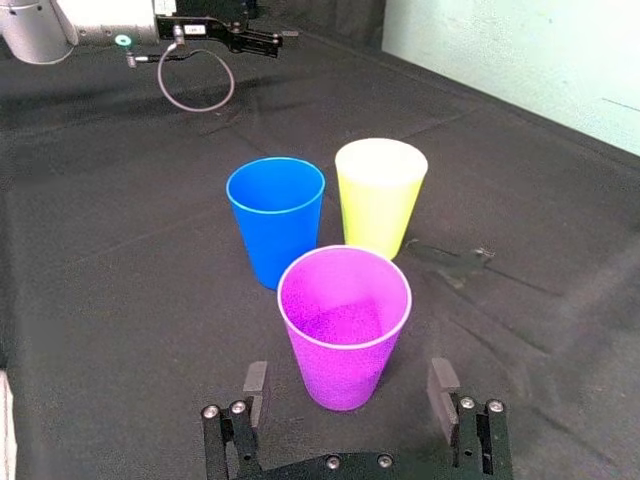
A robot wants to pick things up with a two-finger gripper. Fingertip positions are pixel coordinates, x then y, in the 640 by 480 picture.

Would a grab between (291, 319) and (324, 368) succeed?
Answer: No

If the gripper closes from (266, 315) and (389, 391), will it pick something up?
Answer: Yes

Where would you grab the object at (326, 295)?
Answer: [[261, 320], [423, 332]]

